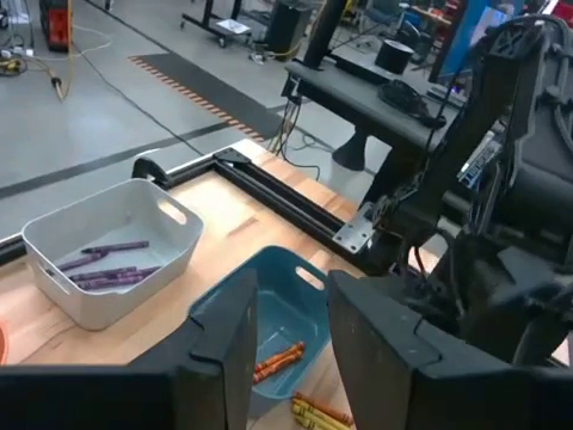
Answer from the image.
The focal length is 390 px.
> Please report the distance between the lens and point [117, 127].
It's 2348 millimeters away.
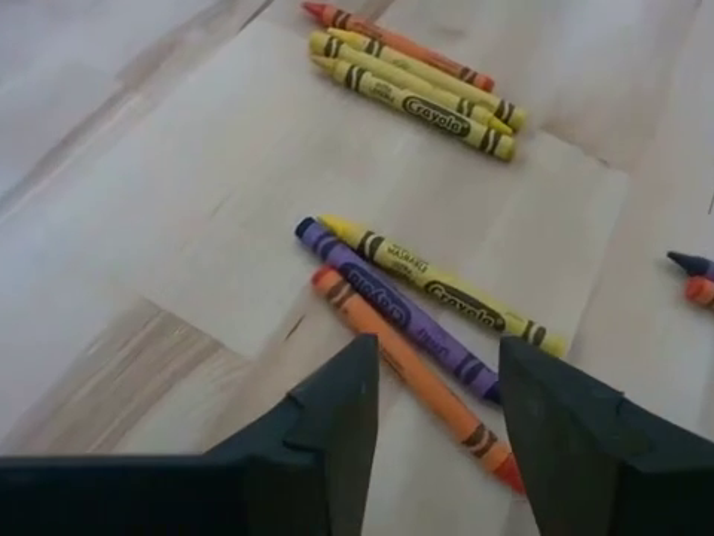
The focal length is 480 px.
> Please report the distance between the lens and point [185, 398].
It's 143 millimeters away.
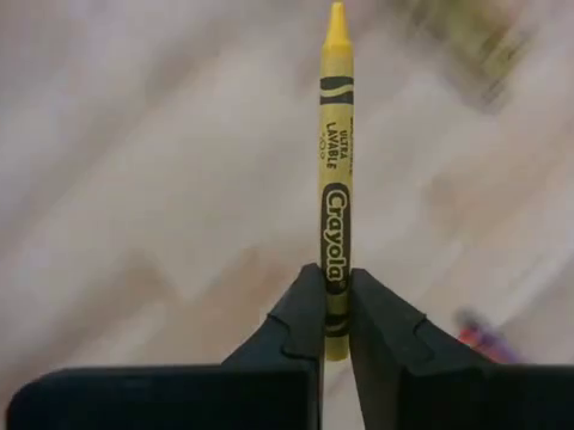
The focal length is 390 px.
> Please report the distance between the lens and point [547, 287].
It's 217 millimeters away.
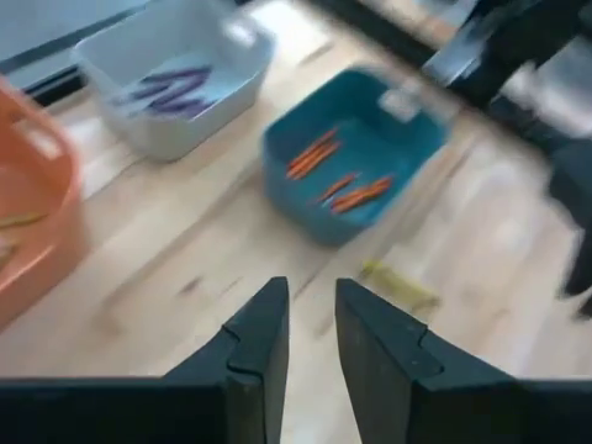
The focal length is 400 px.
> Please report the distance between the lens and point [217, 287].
It's 389 millimeters away.
